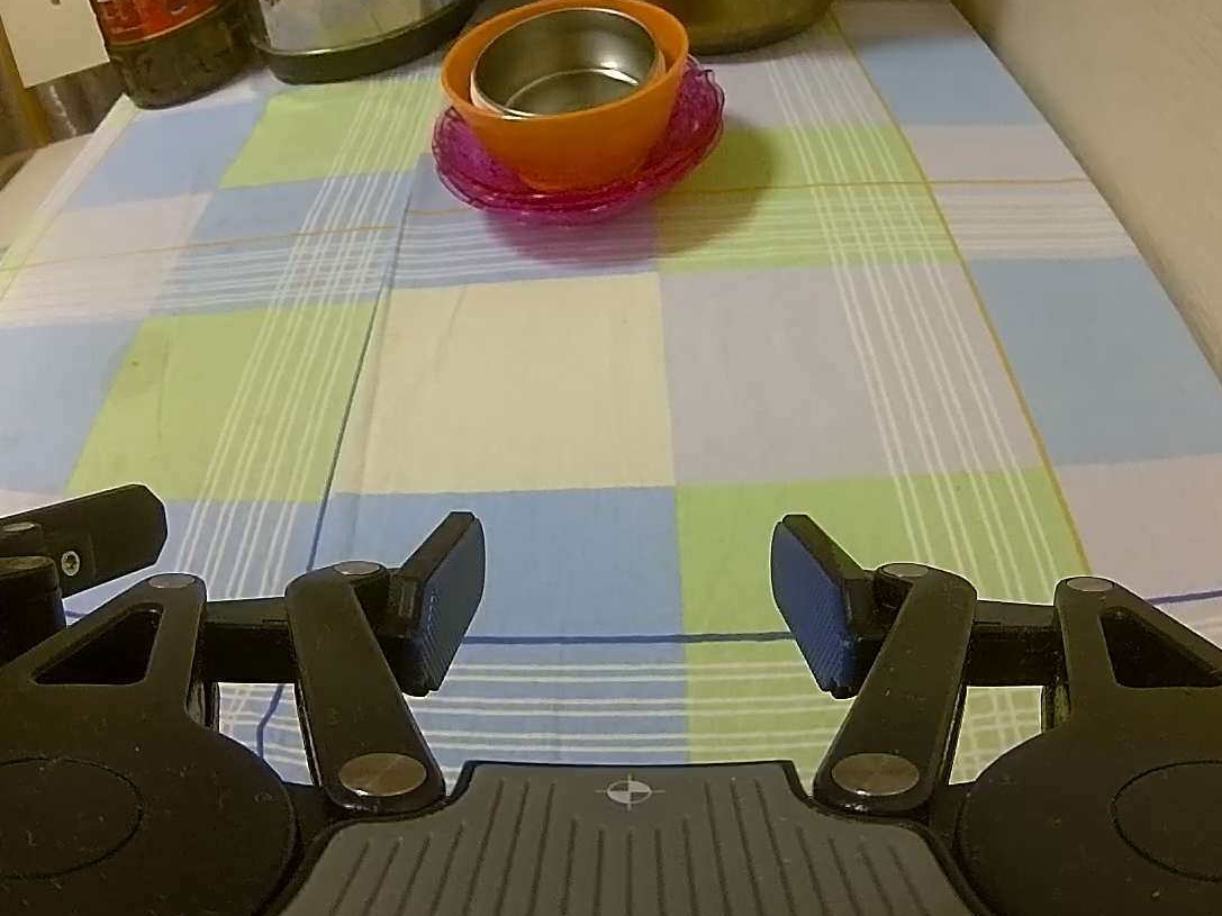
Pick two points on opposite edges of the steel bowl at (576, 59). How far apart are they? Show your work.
Physical size ≈ 11.8 cm
Edges: (473, 77), (656, 44)
Apparent size = √((656 - 473)² + (77 - 44)²) = 186 px
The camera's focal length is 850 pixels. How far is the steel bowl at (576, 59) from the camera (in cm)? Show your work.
Distance from the camera = focal length × physical size / apparent size = 850 × 11.8 / 186 = 53.9 cm
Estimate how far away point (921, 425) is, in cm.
38.6
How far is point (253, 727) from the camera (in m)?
0.287
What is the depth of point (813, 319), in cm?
44.5
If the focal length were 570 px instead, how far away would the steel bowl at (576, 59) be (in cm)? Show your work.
Distance from the camera = focal length × physical size / apparent size = 570 × 11.8 / 186 = 36.2 cm
